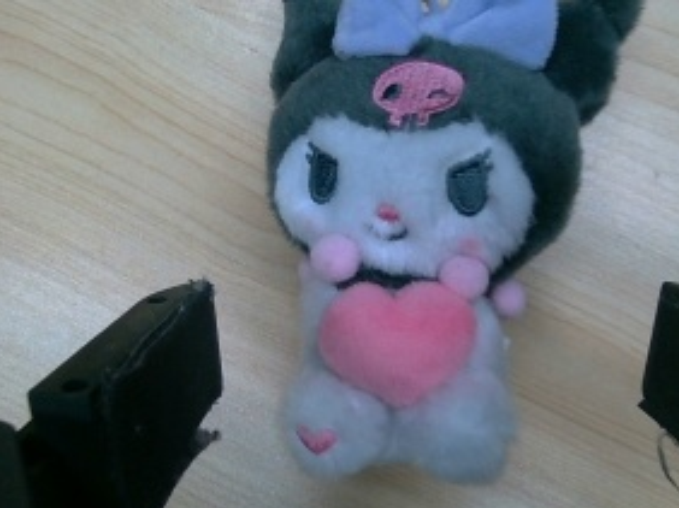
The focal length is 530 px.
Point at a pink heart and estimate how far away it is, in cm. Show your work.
Location: (396, 338)
Edge pixels: (335, 304), (460, 366)
Size in the image = sqrt((460 - 335)^2 + (366 - 304)^2) = 140 px
Real size ≈ 2.8 cm
Distance from the camera = focal length * real size / size in the image = 530 * 2.8 / 140 = 10.6 cm
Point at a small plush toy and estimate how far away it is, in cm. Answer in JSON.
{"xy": [437, 92], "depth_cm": 10.7}
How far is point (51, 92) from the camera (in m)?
0.151
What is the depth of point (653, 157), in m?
0.156
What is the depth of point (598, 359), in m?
0.155
